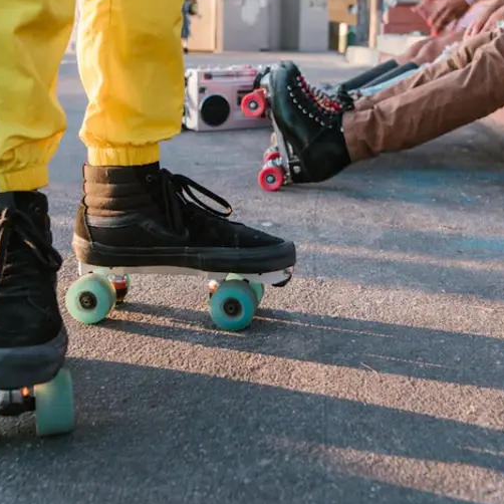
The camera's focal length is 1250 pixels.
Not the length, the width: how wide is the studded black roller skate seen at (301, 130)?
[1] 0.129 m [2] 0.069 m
1
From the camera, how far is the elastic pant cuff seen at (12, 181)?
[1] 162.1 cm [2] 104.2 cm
1
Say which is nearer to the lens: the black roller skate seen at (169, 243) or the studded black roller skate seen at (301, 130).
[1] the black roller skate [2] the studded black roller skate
1
